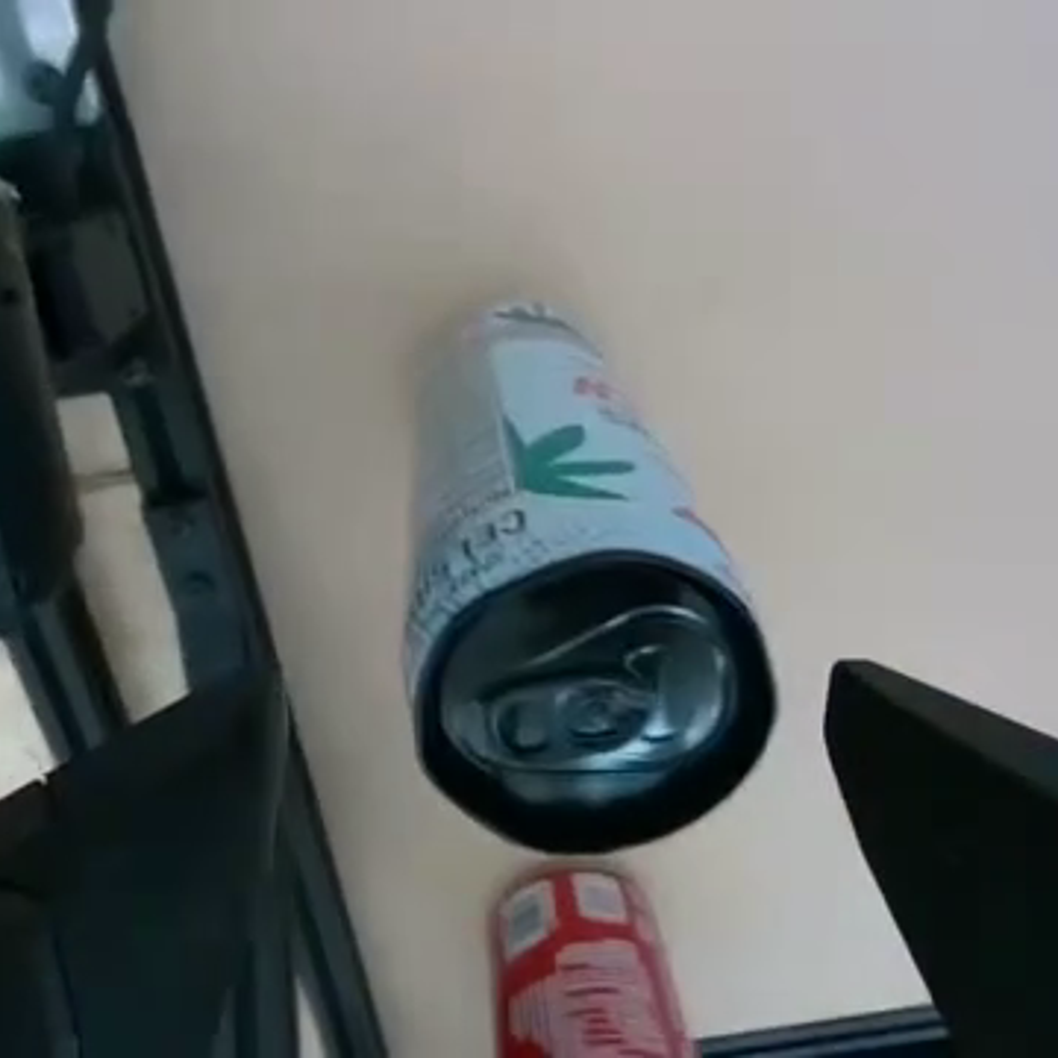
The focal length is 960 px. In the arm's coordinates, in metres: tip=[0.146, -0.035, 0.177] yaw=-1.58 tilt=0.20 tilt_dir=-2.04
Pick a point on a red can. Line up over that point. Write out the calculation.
Red can: pixel (583, 968)
Spot straight below the gripper: (494, 565)
Offset right in the image ≈ 0.052 m
Offset up in the image ≈ -0.204 m
Image right, in the arm's axes = (cos(yaw), sin(yaw)) = (cos(-1.58), sin(-1.58)) = (-0.009, -1.000)
Image up, in the arm's axes = (-sin(yaw), cos(yaw)) = (1.000, -0.009)
Move = offset right × image right + offset up × image up = 0.052 × (-0.009, -1.000) + (-0.204) × (1.000, -0.009) = (-0.204, -0.050) m
Target = tip + move = (0.146, -0.035) + (-0.204, -0.050) = (-0.058, -0.085) m
Length of the move = √((-0.204)² + (-0.050)²) = 0.210 m
Lined up already (within 0.02 m)? 0.210 ≥ 0.02, so no
